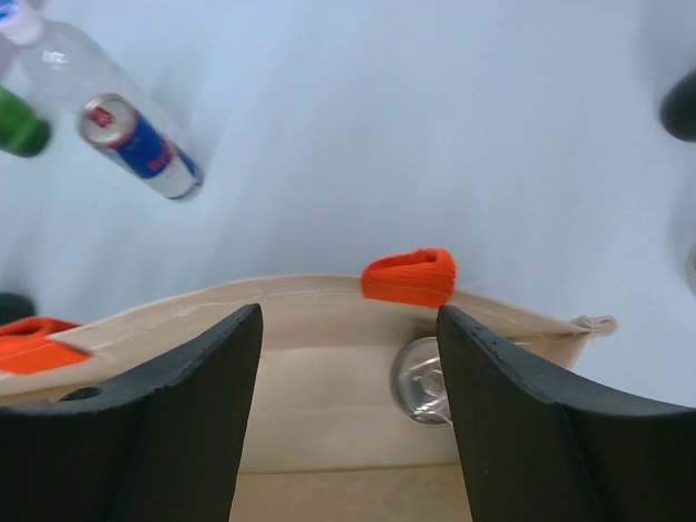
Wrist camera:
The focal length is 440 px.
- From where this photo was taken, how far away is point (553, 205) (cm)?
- 42.8 centimeters
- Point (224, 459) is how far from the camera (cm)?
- 10.8 centimeters
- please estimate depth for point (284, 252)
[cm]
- 46.3 centimeters
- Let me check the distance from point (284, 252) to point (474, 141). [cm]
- 23.4 centimeters
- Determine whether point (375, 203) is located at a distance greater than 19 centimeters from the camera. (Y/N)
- Y
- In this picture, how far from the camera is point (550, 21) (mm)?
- 479 millimeters
